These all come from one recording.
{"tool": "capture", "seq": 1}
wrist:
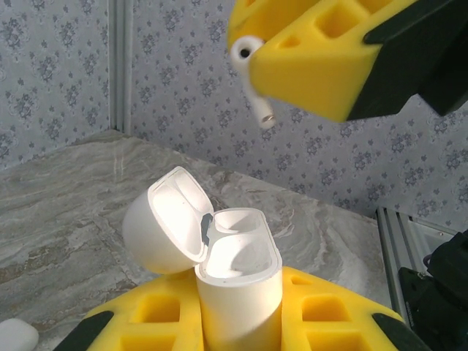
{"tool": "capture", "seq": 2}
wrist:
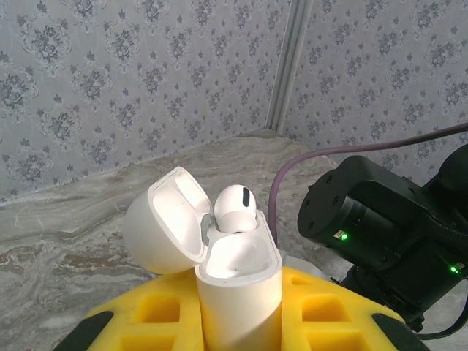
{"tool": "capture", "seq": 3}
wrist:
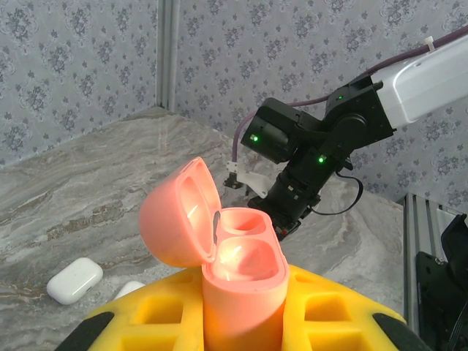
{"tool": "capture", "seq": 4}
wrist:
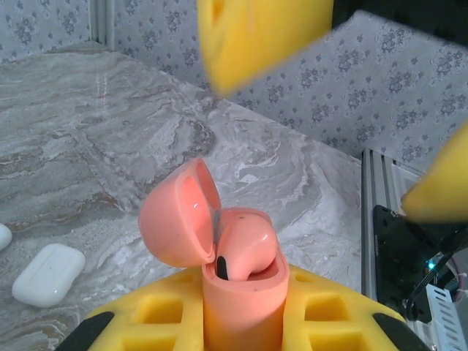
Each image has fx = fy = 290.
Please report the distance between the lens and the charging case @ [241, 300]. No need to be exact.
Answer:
61 mm
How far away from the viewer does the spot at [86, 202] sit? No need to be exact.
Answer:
357 mm
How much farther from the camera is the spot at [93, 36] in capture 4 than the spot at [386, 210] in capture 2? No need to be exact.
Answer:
541 mm
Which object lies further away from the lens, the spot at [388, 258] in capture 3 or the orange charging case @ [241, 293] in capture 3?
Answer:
the spot at [388, 258] in capture 3
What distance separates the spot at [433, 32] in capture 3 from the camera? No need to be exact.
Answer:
549 mm
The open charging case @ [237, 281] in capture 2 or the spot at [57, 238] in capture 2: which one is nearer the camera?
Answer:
the open charging case @ [237, 281] in capture 2
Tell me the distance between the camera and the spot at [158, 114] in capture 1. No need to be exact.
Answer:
789 mm
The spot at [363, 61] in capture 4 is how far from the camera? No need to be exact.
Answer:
595 mm
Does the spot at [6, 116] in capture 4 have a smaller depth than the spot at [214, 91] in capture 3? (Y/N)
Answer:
Y
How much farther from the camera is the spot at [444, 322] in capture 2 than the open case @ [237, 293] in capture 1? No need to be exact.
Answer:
318 mm
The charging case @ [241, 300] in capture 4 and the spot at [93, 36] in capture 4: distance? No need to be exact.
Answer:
856 mm
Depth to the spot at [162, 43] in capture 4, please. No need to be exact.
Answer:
718 mm
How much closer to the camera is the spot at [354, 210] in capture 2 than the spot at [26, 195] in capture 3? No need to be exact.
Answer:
289 mm
